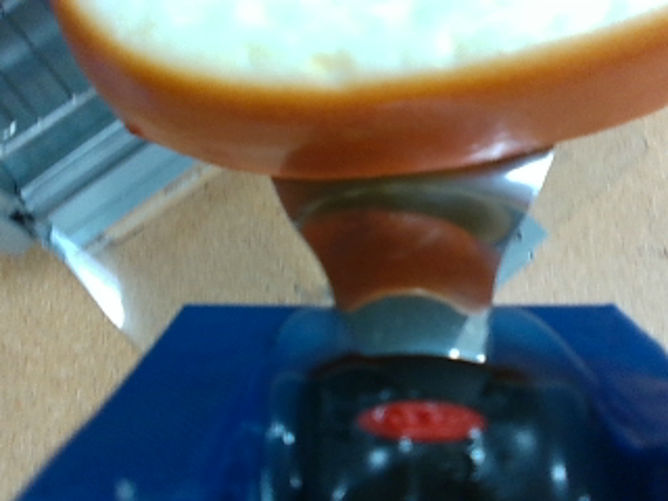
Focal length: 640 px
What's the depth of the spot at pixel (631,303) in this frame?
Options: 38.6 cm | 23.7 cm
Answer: 38.6 cm
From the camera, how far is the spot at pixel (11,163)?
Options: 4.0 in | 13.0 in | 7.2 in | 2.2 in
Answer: 13.0 in
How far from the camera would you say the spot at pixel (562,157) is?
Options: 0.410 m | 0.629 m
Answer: 0.410 m
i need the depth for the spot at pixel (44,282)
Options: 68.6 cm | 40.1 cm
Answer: 40.1 cm
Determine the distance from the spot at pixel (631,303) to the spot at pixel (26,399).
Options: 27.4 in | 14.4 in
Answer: 14.4 in
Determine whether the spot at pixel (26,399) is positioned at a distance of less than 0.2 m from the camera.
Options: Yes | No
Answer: No
